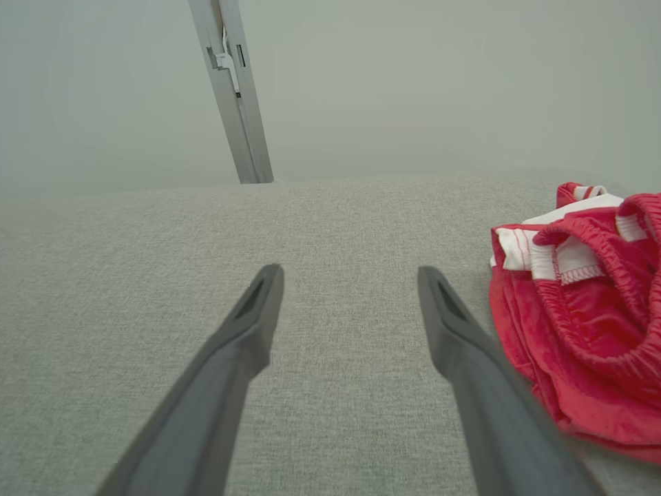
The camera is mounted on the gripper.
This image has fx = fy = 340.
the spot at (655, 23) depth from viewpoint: 56.0 centimetres.
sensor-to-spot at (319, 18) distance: 57.7 centimetres.
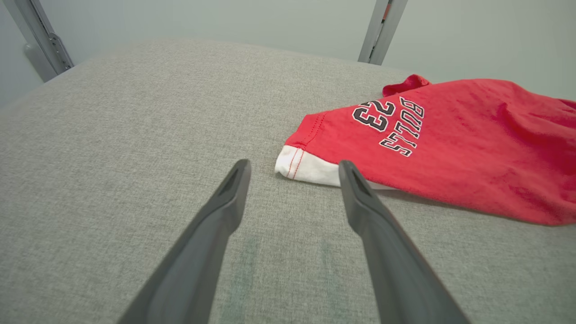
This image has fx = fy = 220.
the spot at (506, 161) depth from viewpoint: 18.7 centimetres.
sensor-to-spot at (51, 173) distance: 15.6 centimetres.
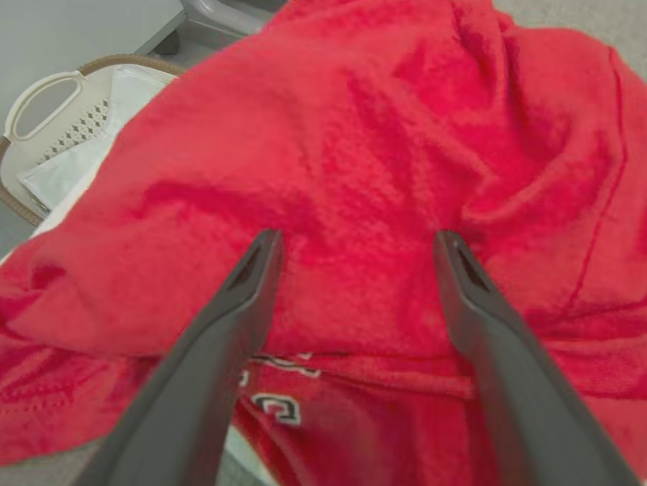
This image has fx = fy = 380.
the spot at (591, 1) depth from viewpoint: 20.0 centimetres.
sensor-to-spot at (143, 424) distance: 6.1 centimetres.
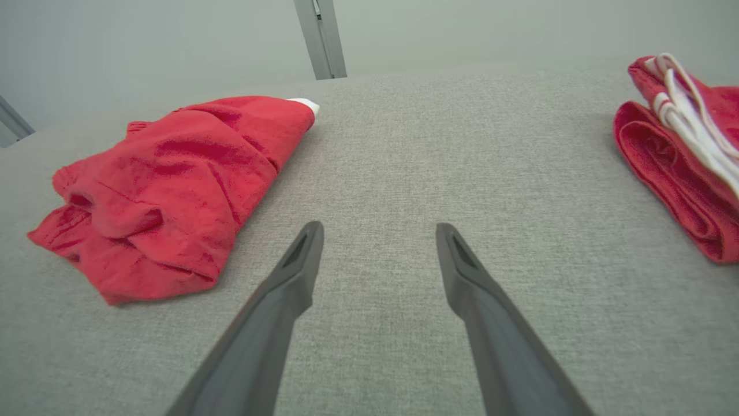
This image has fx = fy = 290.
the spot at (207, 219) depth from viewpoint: 15.5 centimetres.
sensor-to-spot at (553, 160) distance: 19.1 centimetres.
